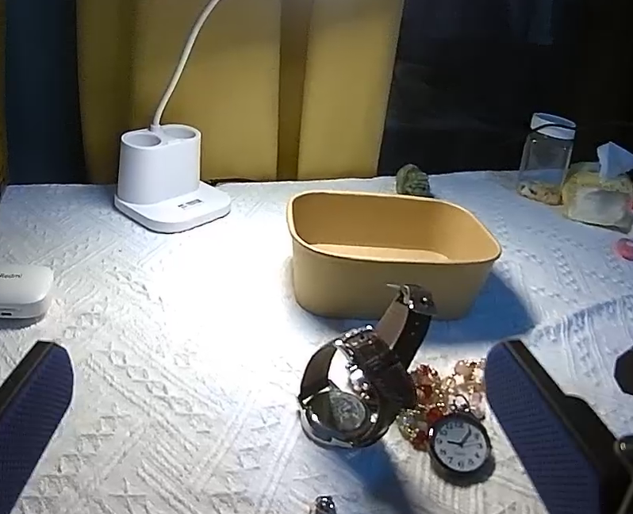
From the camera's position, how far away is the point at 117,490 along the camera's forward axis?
0.664 feet

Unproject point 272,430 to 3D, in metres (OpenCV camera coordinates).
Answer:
(-0.023, 0.097, 0.258)

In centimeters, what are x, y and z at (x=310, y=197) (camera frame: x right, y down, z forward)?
(-0.5, -5.2, 42.1)

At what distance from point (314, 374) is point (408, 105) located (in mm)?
698

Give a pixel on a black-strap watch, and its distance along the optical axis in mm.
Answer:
(407, 313), 262 mm

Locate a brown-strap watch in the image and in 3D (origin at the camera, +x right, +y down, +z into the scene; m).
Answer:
(347, 393), at (0.020, 0.083, 0.287)

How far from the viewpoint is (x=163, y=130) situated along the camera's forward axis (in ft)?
1.592

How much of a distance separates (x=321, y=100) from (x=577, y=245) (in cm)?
35.2

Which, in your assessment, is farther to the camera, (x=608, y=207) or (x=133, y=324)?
(x=608, y=207)

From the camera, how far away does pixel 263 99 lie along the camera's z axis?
0.539 m

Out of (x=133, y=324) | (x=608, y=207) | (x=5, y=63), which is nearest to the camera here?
(x=133, y=324)

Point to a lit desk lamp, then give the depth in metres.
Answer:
(173, 202), 0.467 metres

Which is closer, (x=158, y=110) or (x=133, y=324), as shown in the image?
(x=133, y=324)

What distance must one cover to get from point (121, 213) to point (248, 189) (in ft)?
0.508

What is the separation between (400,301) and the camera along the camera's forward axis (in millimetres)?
274

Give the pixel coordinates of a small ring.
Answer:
(324, 509)

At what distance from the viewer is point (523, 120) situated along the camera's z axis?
103.3 cm

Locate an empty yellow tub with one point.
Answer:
(391, 250)

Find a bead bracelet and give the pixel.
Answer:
(446, 389)

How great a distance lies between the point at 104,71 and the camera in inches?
18.66

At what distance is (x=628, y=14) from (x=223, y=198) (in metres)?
1.169

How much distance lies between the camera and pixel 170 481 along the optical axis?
215mm

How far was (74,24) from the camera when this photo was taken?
1.458 ft
